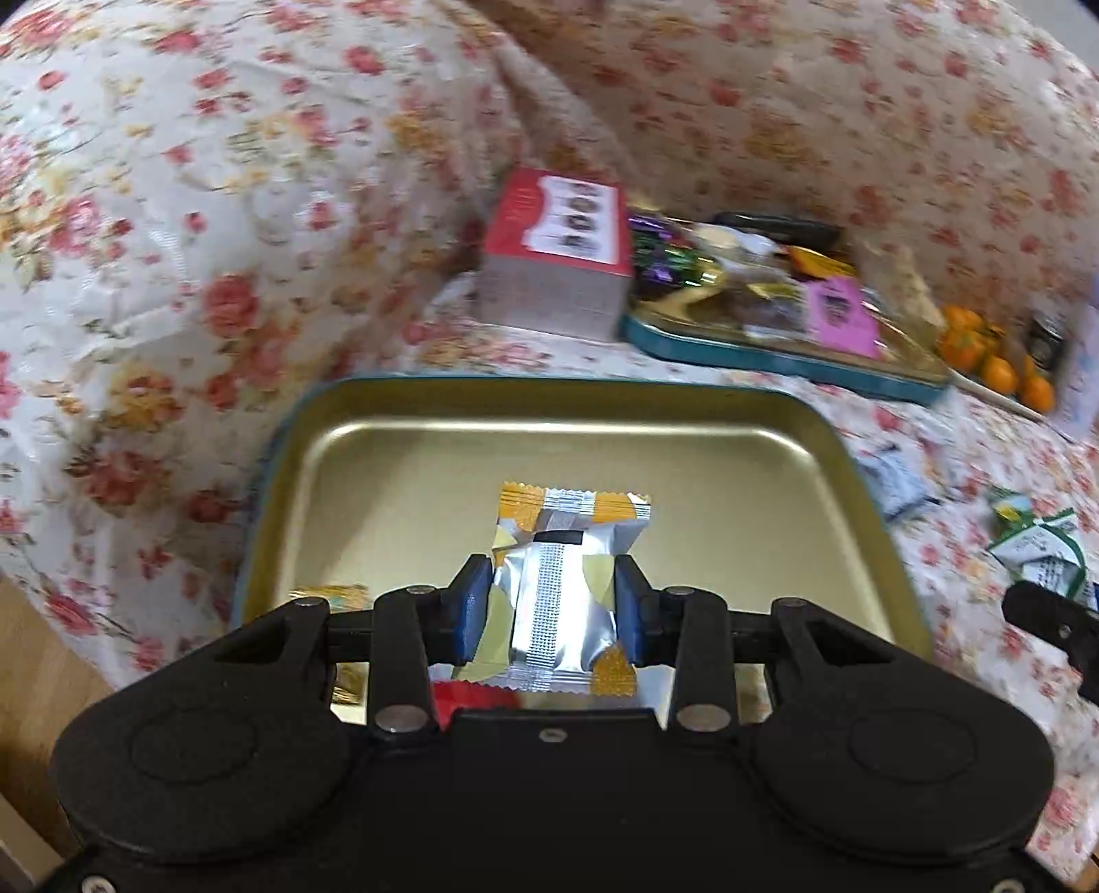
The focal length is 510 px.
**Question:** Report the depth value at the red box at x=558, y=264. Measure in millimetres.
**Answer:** 316

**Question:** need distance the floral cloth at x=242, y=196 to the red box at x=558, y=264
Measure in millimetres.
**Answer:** 201

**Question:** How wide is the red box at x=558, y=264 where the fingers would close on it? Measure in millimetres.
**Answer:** 97

